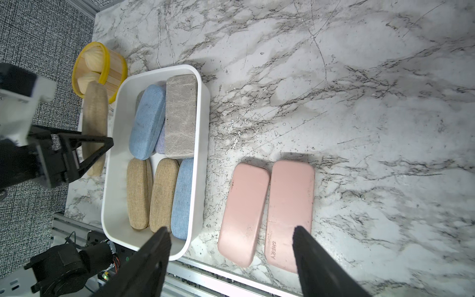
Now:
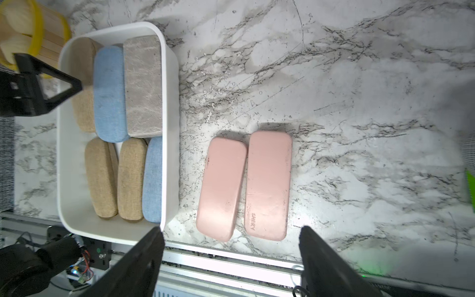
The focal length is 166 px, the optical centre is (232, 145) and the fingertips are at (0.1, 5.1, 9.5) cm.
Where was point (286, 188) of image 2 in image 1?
[308, 219]
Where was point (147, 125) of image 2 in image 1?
[182, 147]
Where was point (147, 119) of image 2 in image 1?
[181, 142]
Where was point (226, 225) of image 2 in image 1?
[246, 250]
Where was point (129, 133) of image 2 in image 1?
[166, 154]
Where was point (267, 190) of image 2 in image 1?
[289, 219]
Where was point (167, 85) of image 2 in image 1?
[200, 115]
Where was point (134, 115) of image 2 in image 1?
[172, 139]
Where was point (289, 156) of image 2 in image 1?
[311, 187]
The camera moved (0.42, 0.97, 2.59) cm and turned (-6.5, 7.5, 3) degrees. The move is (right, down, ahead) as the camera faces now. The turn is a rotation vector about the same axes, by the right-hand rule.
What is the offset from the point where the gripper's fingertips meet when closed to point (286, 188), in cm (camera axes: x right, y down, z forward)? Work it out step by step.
In image 1: (308, 219)
Lens distortion: small
Without the rotation = (308, 219) rotated by (6.5, -7.5, -3) degrees = (284, 191)
Shift in y = 191 − 188 = 3 px, too small to triangulate
Estimated depth ≈ 26.1 cm
Right of the camera ≈ 8.5 cm
Down from the camera ≈ 6.4 cm
From the fingertips = (right, down, depth) − fingertips = (8.5, 6.4, 26.1) − (0.1, 5.1, 9.5) = (8.4, 1.3, 16.6) cm
Between the fingers? no
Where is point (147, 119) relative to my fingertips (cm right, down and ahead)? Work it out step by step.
In image 1: (181, 142)
Lens distortion: small
Without the rotation = (181, 142) rotated by (6.5, -7.5, -3) degrees = (155, 126)
Shift in x = 155 − 147 = 8 px, too small to triangulate
Estimated depth ≈ 27.9 cm
Right of the camera ≈ -14.2 cm
Down from the camera ≈ -4.0 cm
From the fingertips = (right, down, depth) − fingertips = (-14.2, -4.0, 27.9) − (0.1, 5.1, 9.5) = (-14.3, -9.1, 18.4) cm
Between the fingers? no
